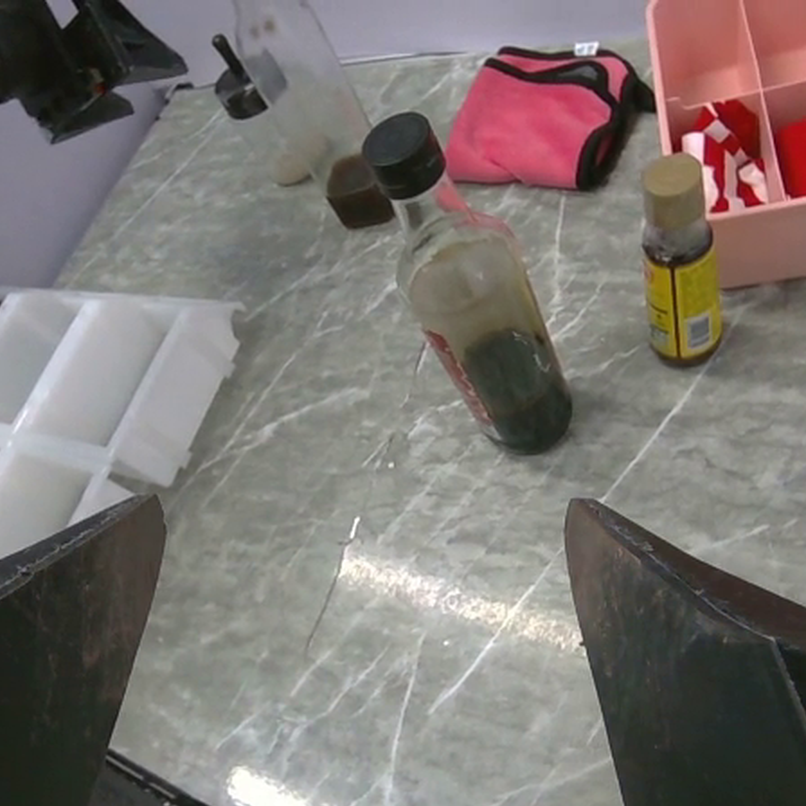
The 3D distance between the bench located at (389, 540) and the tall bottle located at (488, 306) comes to 0.20 m.
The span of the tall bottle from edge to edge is 0.06 m.
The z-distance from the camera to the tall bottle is 0.35 m.
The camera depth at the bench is 0.49 m.
